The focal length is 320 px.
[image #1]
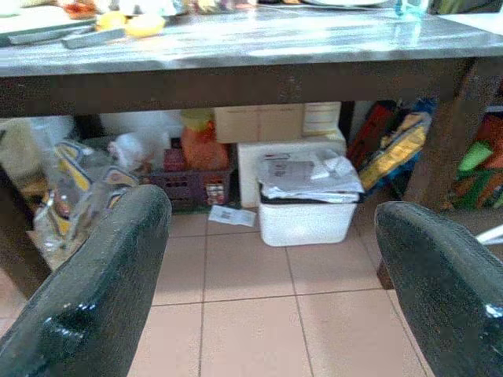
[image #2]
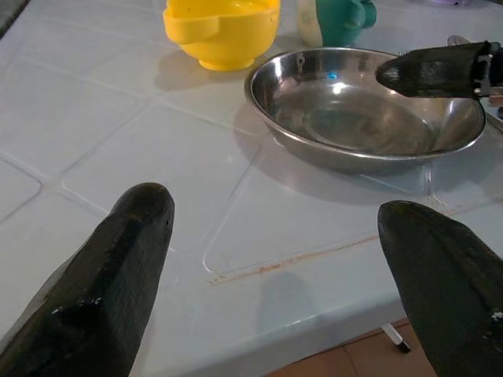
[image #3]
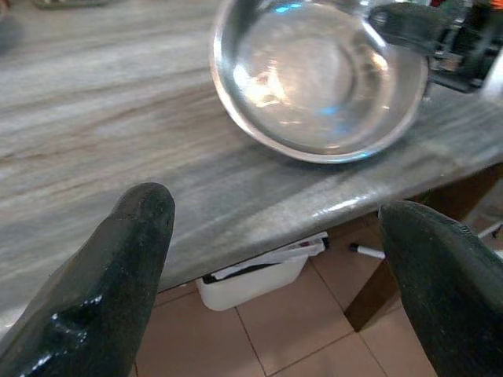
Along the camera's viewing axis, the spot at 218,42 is 0.228 m out.
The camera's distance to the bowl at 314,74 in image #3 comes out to 0.243 m.
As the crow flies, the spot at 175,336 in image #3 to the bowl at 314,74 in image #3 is 0.771 m.
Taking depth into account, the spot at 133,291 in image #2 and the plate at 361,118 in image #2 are 0.228 m apart.
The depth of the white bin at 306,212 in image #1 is 1.011 m.
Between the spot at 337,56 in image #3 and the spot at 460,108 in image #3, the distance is 0.116 m.
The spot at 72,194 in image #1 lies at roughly 1.039 m from the camera.
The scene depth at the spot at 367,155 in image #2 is 0.182 m.
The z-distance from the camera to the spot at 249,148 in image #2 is 0.221 m.
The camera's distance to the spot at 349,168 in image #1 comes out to 1.021 m.
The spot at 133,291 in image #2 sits 0.069 m from the camera.
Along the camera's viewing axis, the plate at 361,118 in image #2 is 0.252 m out.
